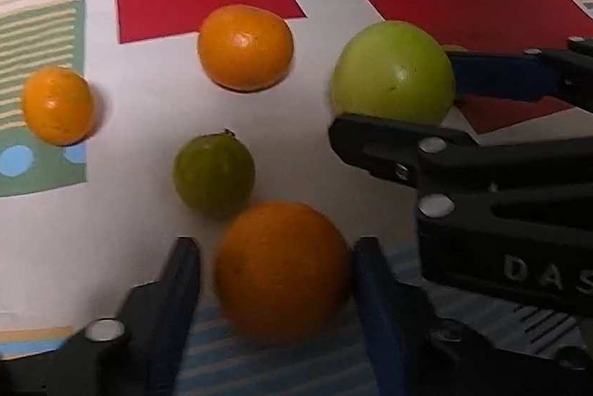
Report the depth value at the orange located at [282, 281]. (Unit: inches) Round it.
The camera is 4 in from the orange located at [282, 281].

